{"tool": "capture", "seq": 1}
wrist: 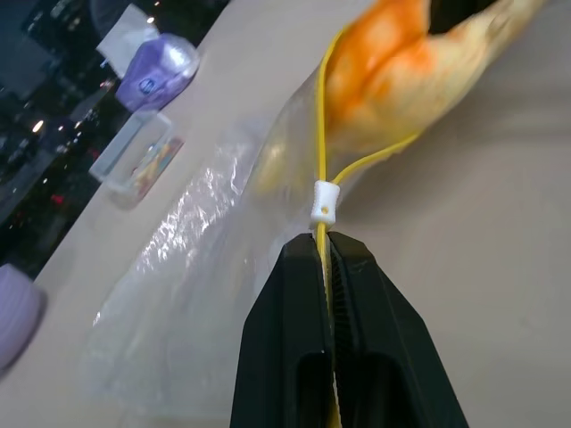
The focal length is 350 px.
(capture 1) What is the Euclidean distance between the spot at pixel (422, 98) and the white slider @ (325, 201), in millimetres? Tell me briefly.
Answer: Around 52 mm, point to point.
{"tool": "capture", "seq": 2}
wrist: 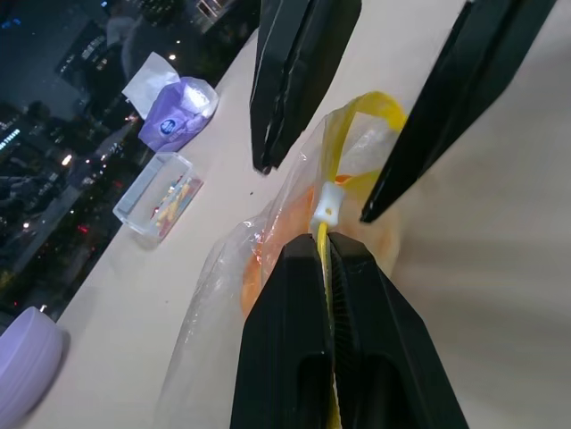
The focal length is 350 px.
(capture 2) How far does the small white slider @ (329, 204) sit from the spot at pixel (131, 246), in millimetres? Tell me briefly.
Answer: Best guess: 422 mm.
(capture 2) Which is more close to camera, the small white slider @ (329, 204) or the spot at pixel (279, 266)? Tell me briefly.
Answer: Should be the spot at pixel (279, 266).
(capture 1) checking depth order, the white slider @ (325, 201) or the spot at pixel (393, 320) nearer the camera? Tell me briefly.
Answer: The spot at pixel (393, 320), by the look of it.
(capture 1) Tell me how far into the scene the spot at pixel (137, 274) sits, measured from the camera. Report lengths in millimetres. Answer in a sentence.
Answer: I'd say 291 mm.
